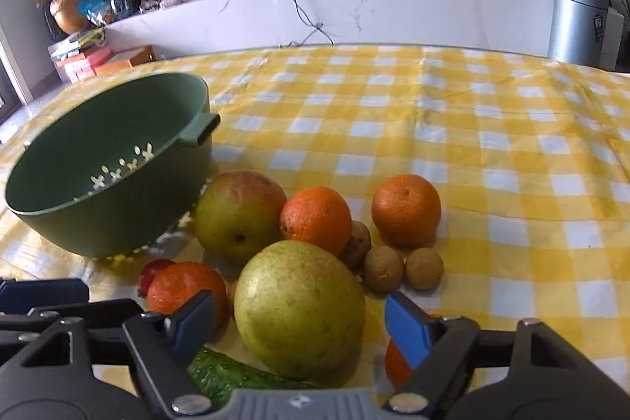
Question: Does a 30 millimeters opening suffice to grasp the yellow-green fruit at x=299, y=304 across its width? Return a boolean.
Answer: false

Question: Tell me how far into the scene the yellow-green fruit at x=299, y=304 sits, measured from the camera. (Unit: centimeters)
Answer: 15.7 centimeters

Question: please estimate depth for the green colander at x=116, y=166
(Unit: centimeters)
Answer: 36.3 centimeters

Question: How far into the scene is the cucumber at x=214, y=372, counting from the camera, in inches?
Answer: 6.3 inches

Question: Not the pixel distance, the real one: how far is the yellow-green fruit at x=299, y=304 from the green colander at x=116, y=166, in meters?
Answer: 0.300 meters

